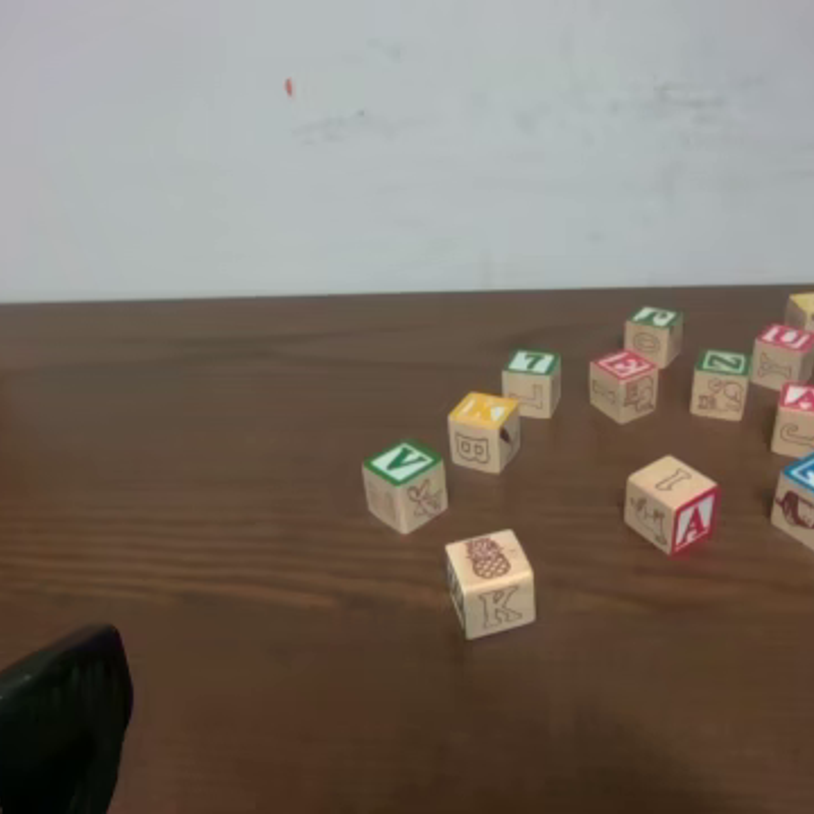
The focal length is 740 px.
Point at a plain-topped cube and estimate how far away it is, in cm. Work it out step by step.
Pixel: (489, 568)
Edge pixels: (480, 536), (503, 628)
Apparent size = √((503 - 480)² + (628 - 536)²) = 95 px
Real size ≈ 3.9 cm
Depth = focal length · real size / apparent size = 740 · 3.9 / 95 = 30.4 cm
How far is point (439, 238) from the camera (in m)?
0.606
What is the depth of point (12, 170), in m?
0.607
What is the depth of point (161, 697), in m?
0.291
